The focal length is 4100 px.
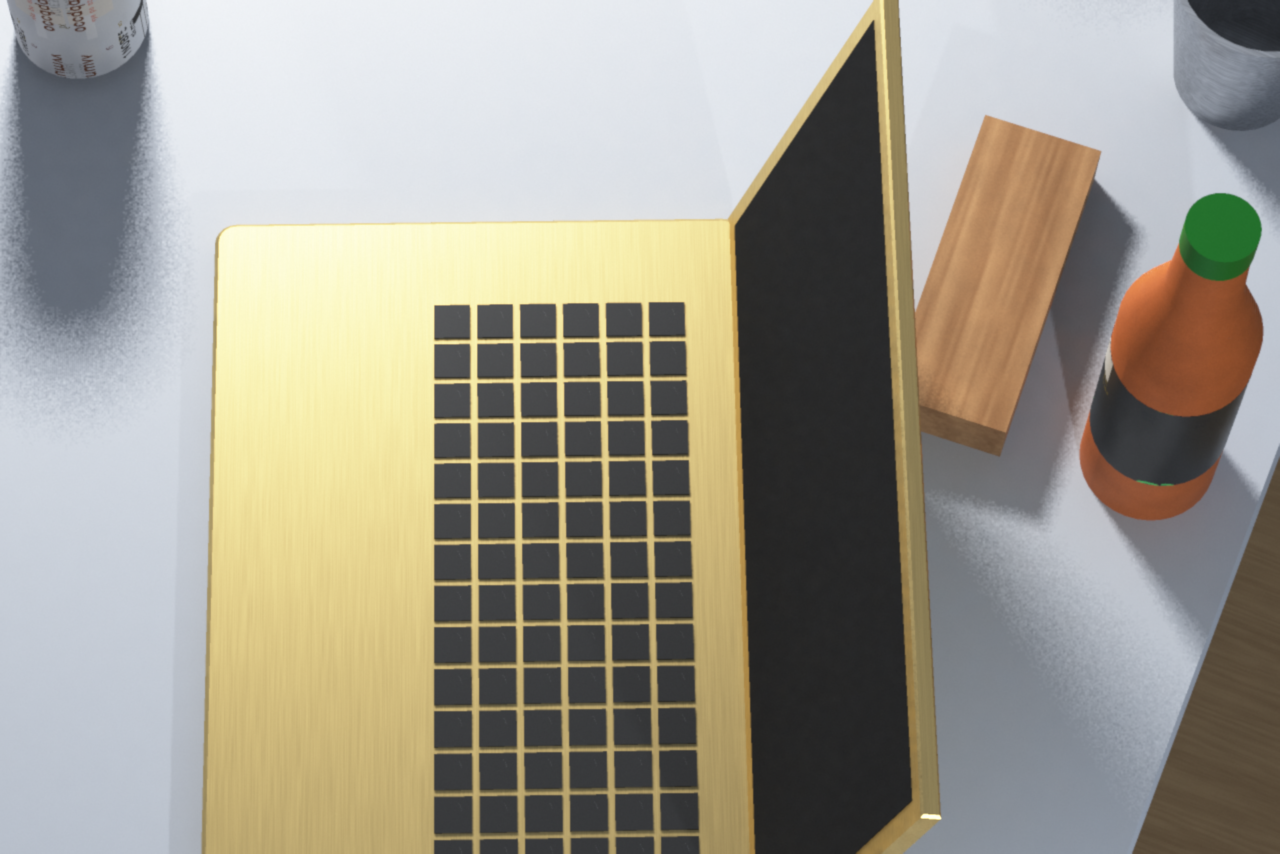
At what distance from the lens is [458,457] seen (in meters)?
1.786

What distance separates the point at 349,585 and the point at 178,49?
0.281 m

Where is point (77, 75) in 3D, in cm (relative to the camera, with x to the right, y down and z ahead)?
(-25.5, -16.0, 186.0)

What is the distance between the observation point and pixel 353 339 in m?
1.807

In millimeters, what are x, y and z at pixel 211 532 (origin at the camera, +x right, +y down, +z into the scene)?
(-185, 46, 1771)

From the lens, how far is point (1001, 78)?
6.157 ft

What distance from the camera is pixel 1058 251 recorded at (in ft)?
5.945

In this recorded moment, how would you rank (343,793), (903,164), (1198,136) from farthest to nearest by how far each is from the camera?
(1198,136)
(343,793)
(903,164)

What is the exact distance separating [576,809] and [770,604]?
0.390ft

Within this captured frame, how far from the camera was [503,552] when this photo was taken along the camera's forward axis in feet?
5.799

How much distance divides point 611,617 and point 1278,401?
315 mm

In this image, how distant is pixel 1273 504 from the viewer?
256.7cm

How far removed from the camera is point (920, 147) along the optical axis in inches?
73.31

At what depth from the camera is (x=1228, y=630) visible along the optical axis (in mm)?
2533

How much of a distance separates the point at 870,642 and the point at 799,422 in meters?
0.146

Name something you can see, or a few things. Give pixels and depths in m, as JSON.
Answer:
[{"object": "bottle", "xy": [1177, 368], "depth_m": 1.656}, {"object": "laptop", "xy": [580, 521], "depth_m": 1.774}]

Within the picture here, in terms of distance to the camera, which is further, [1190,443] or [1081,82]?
[1081,82]

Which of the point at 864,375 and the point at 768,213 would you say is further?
the point at 768,213
